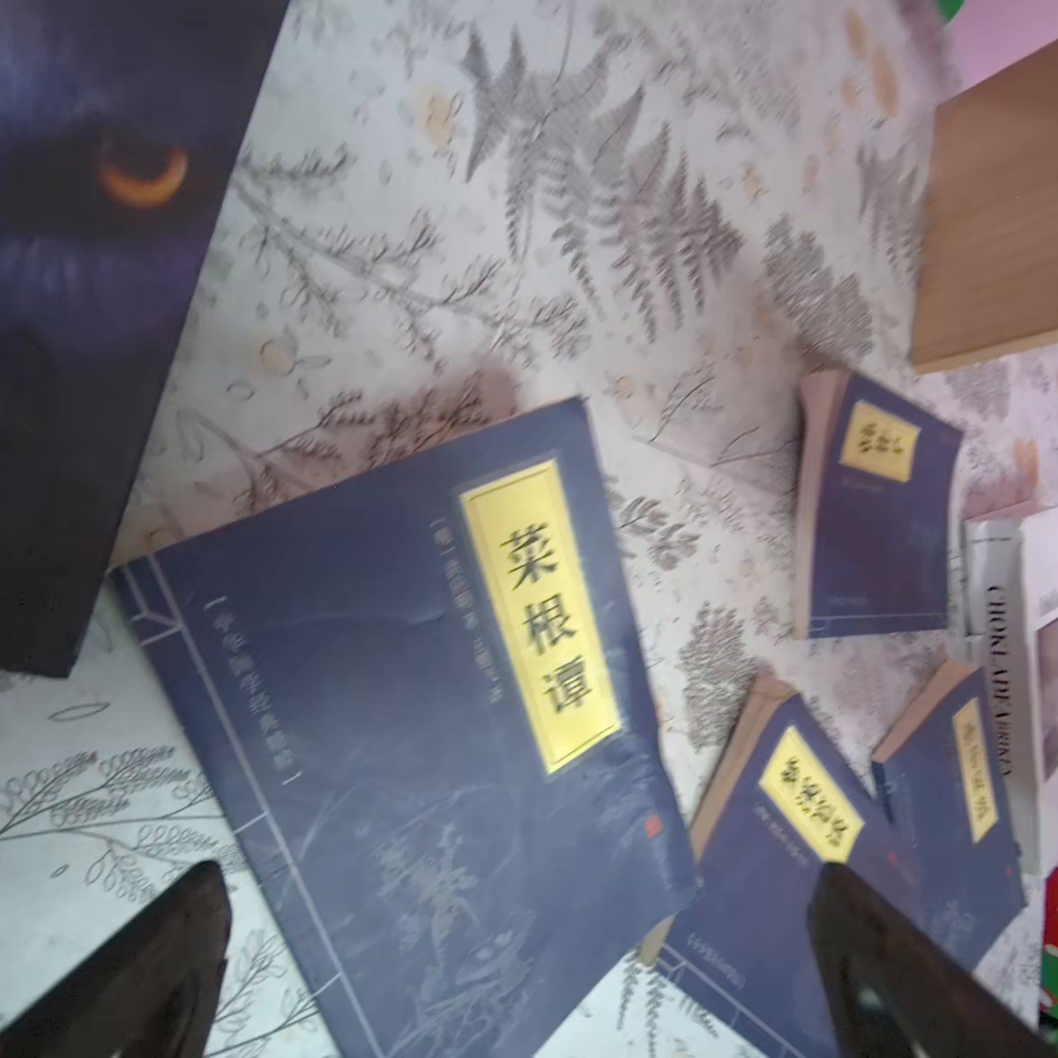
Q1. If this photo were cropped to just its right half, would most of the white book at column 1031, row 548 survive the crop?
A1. yes

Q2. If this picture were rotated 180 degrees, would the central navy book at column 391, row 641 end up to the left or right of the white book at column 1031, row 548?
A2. right

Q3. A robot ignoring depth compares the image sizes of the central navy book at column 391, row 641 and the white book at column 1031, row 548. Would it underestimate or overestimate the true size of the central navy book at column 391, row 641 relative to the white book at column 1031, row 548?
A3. overestimate

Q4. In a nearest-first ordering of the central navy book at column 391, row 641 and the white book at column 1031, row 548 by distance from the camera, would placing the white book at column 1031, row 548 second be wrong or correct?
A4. correct

